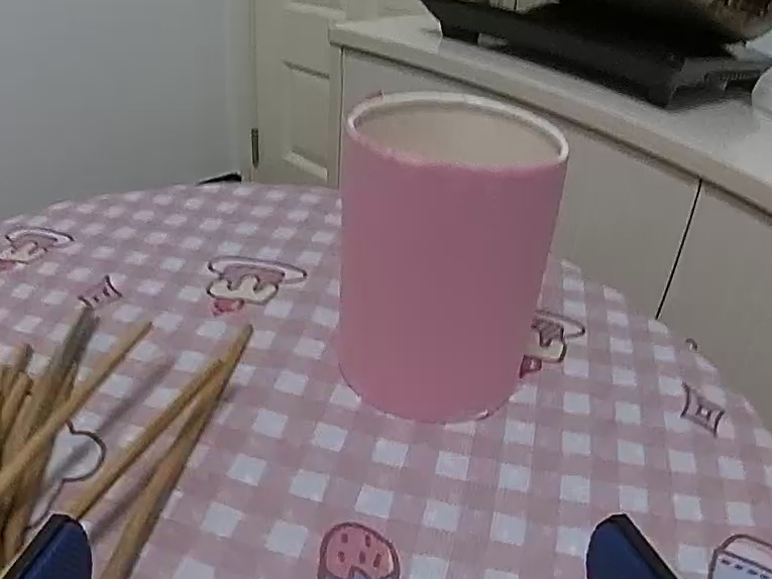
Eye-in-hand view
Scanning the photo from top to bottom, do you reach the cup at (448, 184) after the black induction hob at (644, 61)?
yes

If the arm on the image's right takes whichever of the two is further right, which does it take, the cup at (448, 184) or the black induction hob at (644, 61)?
the black induction hob

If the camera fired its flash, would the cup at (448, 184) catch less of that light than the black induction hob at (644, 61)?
no

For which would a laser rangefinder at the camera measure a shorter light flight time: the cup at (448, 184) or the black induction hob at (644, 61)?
the cup

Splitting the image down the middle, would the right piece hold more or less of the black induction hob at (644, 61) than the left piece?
more

